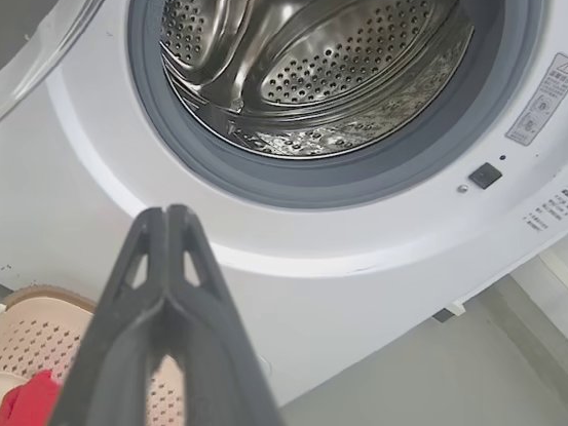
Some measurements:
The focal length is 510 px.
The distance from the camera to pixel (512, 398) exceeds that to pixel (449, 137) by 96.0 cm.
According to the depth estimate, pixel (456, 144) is 51.5 cm from the camera.
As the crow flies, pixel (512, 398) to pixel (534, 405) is 11.2 cm.
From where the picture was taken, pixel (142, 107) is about 47.5 cm away.
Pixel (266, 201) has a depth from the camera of 54.4 cm.
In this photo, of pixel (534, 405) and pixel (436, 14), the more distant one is pixel (534, 405).
